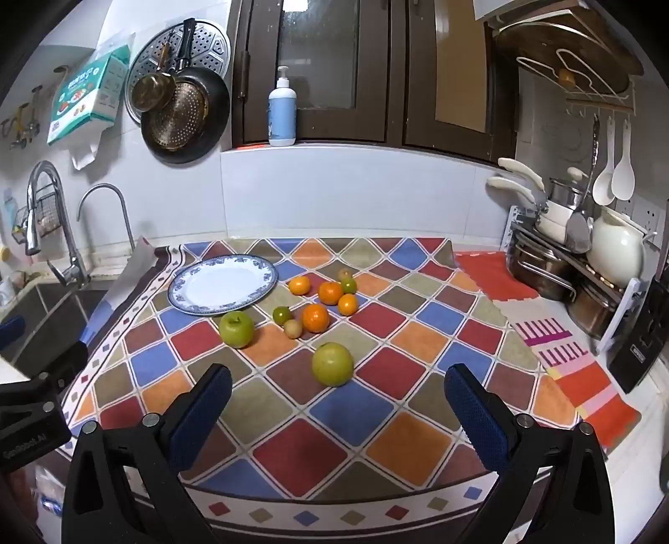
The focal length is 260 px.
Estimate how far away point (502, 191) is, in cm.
54.5
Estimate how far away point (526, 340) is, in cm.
35.1
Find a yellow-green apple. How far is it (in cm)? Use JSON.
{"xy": [333, 363], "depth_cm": 27.2}
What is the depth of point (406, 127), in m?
0.519
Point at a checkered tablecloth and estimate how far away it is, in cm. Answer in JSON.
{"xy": [356, 452], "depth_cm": 21.4}
